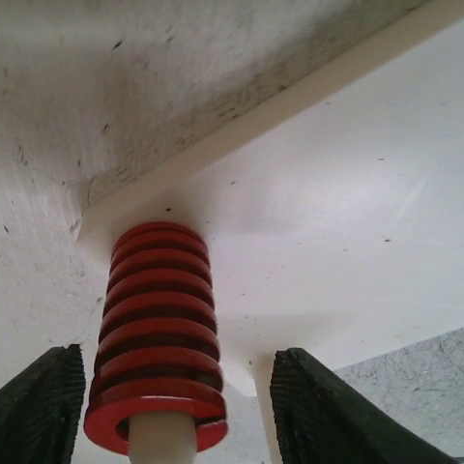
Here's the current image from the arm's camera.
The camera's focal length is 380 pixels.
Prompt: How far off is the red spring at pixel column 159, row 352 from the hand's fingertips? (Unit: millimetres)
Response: About 22 mm straight-line.

